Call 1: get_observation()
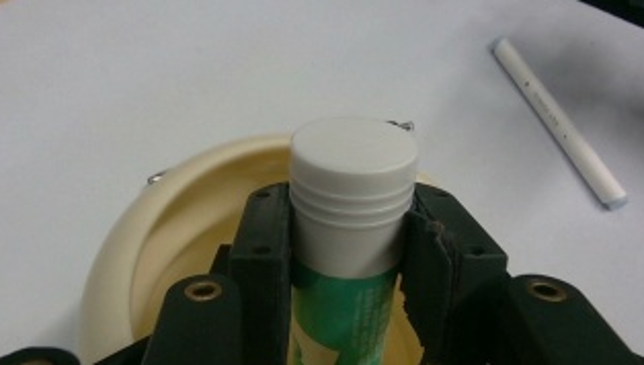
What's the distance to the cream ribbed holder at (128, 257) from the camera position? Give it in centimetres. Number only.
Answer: 9
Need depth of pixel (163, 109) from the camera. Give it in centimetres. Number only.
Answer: 25
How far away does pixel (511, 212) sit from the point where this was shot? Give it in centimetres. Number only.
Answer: 25
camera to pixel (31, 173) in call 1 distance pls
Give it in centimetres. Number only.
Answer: 21
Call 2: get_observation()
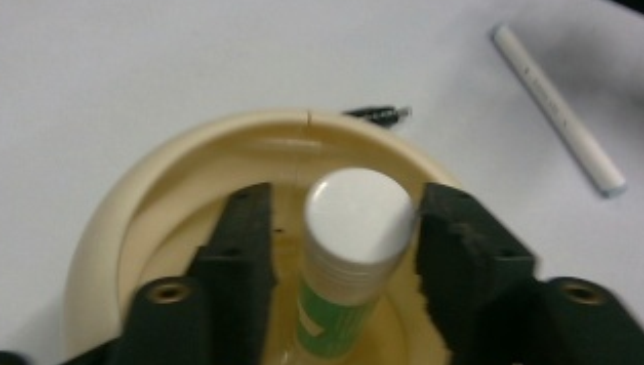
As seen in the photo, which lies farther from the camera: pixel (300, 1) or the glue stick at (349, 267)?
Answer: pixel (300, 1)
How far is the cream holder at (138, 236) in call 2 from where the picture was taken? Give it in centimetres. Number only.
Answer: 10
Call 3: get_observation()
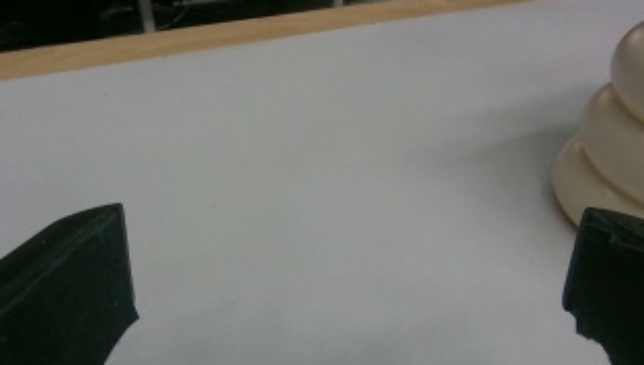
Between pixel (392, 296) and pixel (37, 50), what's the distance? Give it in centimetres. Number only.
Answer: 39
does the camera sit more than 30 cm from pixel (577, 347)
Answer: no
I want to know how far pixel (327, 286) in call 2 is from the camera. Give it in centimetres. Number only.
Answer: 10
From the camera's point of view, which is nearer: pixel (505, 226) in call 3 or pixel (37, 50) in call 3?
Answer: pixel (505, 226) in call 3
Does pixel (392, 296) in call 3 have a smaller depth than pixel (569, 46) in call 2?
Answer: yes
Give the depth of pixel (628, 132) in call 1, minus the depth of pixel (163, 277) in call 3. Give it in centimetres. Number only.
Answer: 11
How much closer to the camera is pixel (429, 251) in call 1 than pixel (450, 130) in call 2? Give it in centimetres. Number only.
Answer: 19
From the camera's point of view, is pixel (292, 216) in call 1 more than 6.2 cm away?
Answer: yes
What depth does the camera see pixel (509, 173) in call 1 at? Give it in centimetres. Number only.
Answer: 27
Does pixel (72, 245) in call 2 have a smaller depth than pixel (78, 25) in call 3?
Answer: yes
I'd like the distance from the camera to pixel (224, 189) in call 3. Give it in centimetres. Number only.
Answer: 25
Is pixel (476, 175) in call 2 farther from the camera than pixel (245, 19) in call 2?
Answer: no
